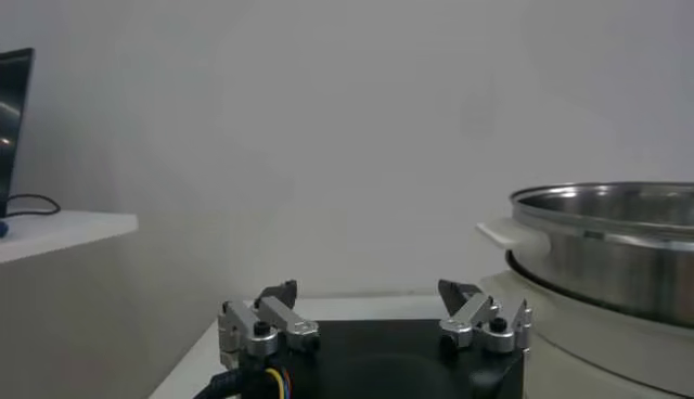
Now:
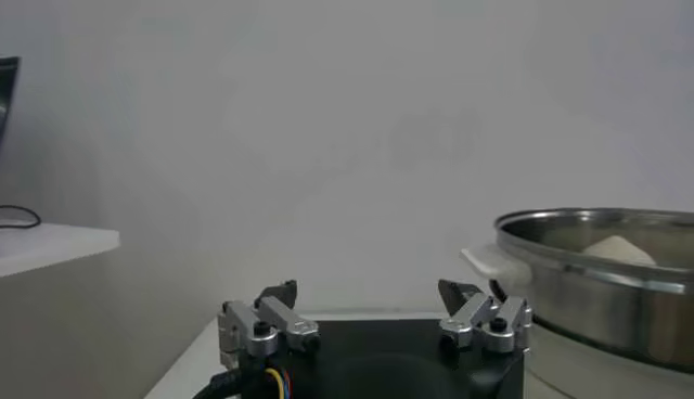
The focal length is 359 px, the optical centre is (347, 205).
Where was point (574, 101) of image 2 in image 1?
[587, 76]
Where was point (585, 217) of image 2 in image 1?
[602, 191]
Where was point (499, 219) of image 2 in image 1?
[515, 194]
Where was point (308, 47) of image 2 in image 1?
[315, 29]
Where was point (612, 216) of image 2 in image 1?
[629, 189]
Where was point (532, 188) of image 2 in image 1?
[546, 166]
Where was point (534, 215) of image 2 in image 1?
[550, 190]
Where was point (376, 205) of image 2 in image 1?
[388, 187]
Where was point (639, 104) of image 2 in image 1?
[656, 76]
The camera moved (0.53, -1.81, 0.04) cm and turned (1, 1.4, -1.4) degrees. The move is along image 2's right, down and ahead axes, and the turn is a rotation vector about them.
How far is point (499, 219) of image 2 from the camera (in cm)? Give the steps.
Match in image 1: (515, 194)
Lens distortion: small
With the camera's turn undone = (515, 194) rotated by (-1, -1.4, 1.4) degrees = (505, 204)
Parallax in y = 204 - 219 = -15 px
Pixels from centre = 204 - 205 = -1 px
Depth = (focal length × move down - pixels from centre × move ahead) / parallax = (359 × (-1.81) - (-1) × 0.04) / (-15) = (-649.79 - (-0.04)) / (-15) = -649.75 / (-15) = 43.3 cm
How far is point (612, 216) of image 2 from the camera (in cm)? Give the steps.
Match in image 1: (629, 189)
Lens distortion: small
With the camera's turn undone = (629, 189) rotated by (-1, -1.4, 1.4) degrees = (615, 202)
Parallax in y = 202 - 216 = -14 px
Pixels from centre = 202 - 205 = -3 px
Depth = (focal length × move down - pixels from centre × move ahead) / parallax = (359 × (-1.81) - (-3) × 0.04) / (-14) = (-649.79 - (-0.12)) / (-14) = -649.67 / (-14) = 46.4 cm
